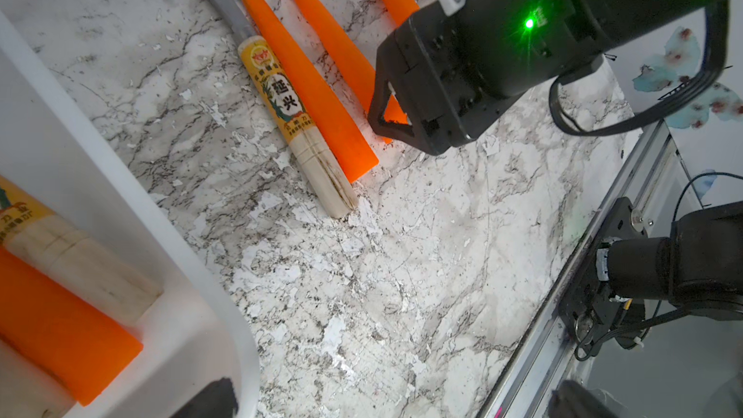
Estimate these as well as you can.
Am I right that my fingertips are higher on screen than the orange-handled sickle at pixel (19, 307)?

No.

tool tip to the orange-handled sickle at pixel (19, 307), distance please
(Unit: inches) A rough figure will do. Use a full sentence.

Distance from the claw tips to the orange-handled sickle at pixel (19, 307) is estimated at 7in.

